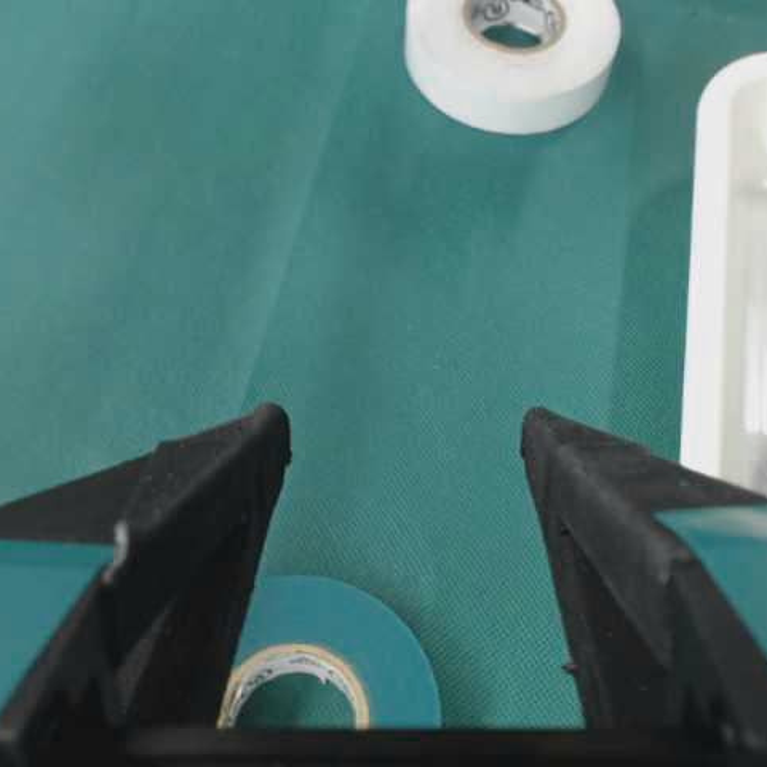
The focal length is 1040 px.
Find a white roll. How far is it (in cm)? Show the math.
Position in the image: (513, 55)
Opposite edges: (408, 67), (609, 67)
Size in pixels = 609 - 408 = 201 px
Physical size: about 7.0 cm
Distance from the camera = focal length * physical size / size in pixels = 1040 * 7.0 / 201 = 36.2 cm
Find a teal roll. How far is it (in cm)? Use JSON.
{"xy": [342, 655], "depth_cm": 25.5}
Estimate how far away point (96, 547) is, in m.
0.085
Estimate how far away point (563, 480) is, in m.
0.126
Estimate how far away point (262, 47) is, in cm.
37.7
